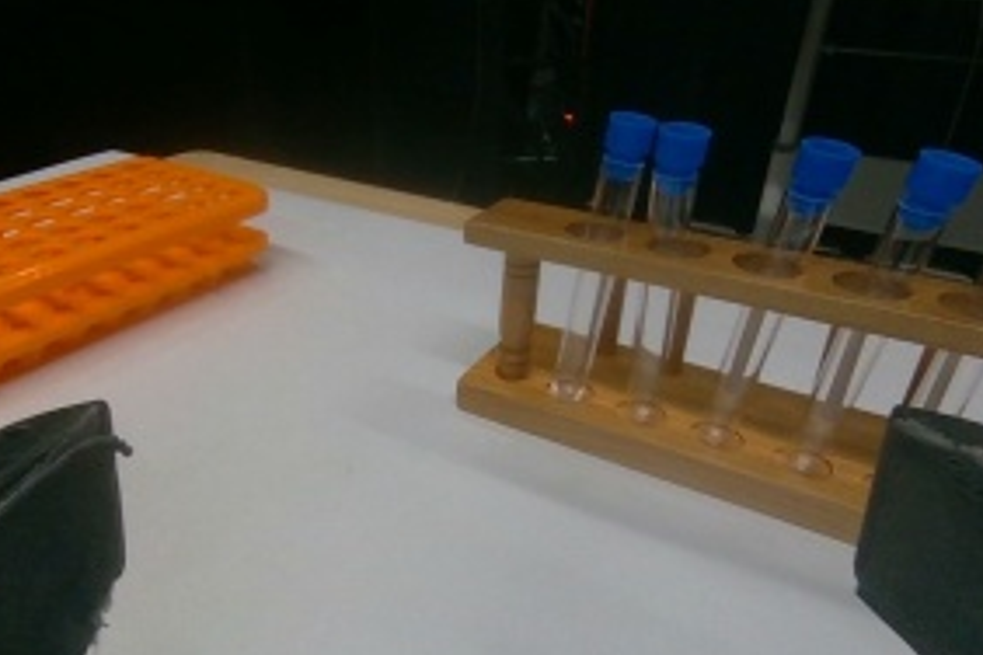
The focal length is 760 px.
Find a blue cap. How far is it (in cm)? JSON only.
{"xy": [942, 175], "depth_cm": 20.9}
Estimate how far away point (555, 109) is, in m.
2.115
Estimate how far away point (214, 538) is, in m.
0.265
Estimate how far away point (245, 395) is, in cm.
34.3
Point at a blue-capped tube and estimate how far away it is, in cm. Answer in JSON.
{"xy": [629, 127], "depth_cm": 25.2}
